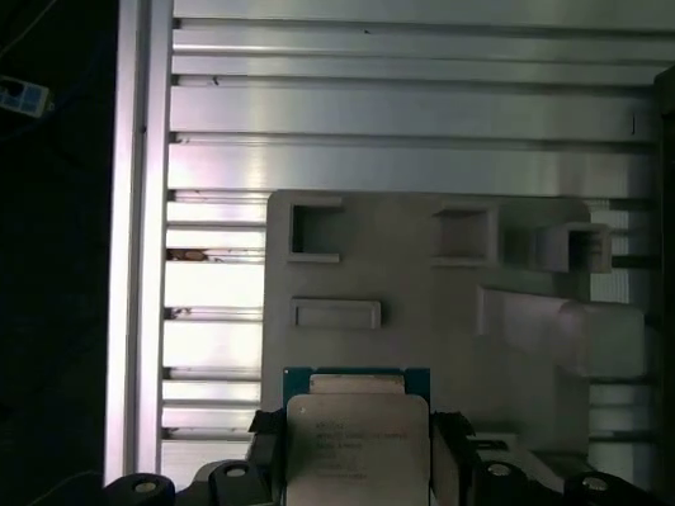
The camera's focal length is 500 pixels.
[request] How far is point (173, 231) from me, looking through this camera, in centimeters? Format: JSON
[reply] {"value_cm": 33.6}
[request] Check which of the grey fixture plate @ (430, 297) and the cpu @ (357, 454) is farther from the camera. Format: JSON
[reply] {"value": "grey fixture plate"}
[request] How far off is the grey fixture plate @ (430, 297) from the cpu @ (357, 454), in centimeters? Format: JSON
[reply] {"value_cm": 20.0}
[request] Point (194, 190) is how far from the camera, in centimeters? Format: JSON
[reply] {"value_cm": 33.7}
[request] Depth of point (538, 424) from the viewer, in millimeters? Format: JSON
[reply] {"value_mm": 337}
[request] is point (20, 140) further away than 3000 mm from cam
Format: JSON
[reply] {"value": false}
